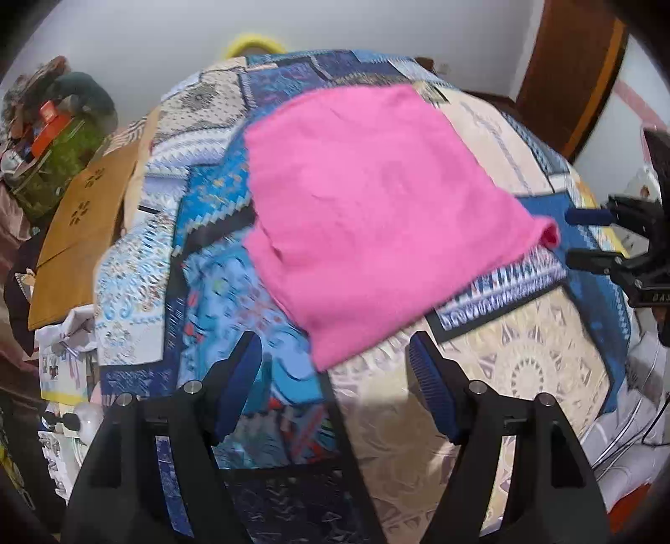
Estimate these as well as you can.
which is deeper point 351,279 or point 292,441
Point 351,279
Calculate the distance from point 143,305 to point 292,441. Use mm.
225 millimeters
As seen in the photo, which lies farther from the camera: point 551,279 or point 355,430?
Point 551,279
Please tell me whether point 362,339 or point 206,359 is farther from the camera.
Point 206,359
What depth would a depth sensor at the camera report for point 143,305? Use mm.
222 millimeters
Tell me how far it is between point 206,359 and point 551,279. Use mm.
277 millimeters
